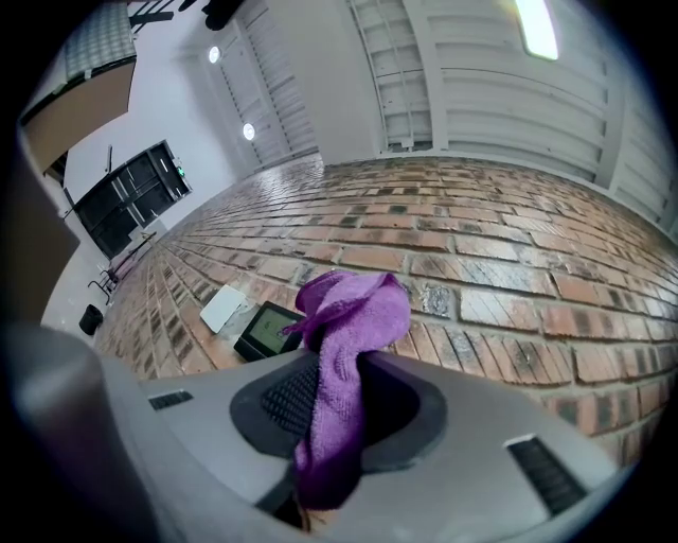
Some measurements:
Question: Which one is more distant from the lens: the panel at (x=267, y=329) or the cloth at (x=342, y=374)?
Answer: panel

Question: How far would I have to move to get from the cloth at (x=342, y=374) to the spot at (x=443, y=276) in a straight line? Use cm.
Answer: 19.3

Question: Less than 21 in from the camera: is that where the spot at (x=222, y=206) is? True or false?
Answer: false

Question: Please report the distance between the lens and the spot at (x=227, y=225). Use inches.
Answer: 28.2

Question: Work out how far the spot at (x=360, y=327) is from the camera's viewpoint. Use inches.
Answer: 3.7

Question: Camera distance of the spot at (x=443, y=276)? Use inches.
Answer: 7.9

